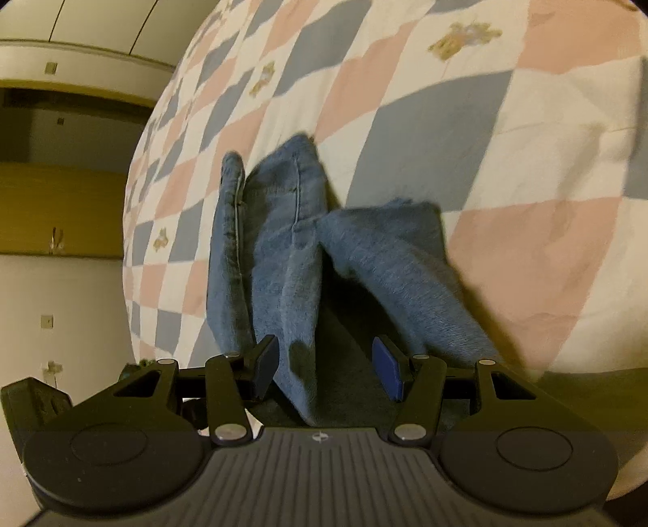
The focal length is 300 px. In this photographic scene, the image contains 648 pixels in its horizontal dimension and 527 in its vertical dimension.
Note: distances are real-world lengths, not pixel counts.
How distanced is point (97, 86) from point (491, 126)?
2.35m

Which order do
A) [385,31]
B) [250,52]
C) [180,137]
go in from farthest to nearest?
1. [180,137]
2. [250,52]
3. [385,31]

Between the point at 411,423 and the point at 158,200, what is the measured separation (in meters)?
0.78

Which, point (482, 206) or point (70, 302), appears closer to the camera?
point (482, 206)

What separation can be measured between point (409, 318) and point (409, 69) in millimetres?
231

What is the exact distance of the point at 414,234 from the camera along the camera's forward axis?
0.656 feet

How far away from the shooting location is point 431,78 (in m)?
0.21

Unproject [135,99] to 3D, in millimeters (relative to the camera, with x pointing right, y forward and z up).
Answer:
(-1323, 1624, 1277)

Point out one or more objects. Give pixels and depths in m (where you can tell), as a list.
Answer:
- jeans (283, 243)
- quilt (526, 142): 0.164 m
- wooden panel (60, 211): 1.587 m

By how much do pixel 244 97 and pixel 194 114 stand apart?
0.731ft

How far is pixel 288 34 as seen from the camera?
0.35 m

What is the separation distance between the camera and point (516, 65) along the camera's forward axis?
0.16 meters

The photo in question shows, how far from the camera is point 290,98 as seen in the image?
34.5 centimetres

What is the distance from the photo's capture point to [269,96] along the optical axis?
37.5 centimetres

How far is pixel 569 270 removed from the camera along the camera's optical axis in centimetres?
14.6

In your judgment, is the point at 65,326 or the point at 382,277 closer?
the point at 382,277

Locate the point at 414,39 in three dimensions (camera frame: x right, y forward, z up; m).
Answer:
(0.093, 0.221, 0.233)

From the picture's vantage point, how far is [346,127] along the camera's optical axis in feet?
0.92
